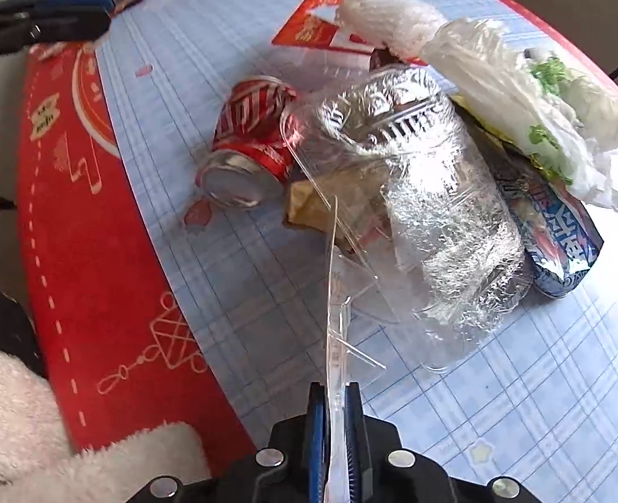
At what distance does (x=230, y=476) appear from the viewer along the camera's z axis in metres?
0.065

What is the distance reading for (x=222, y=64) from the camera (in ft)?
1.121

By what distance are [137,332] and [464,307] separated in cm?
23.4

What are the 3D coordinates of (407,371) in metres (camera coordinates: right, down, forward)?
(0.065, 0.078, 0.211)

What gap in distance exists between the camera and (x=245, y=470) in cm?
6.7

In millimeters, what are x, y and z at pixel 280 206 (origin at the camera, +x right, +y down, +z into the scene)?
(-22, -35, 263)

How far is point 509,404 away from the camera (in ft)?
0.633

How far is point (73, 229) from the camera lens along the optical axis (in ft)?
0.921

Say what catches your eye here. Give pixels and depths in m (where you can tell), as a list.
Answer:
- blue wrapper (560, 234): 0.213 m
- crumpled clear container (444, 201)
- flat blister card (334, 323)

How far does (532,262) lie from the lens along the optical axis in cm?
20.2

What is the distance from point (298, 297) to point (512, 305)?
14.7 cm

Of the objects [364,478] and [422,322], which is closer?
[364,478]

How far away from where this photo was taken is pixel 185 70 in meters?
0.346

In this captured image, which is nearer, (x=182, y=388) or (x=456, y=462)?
(x=456, y=462)

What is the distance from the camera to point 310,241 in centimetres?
25.1

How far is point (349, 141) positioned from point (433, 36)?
0.144m

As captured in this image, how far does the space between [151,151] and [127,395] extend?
22.2cm

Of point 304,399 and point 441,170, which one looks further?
point 304,399
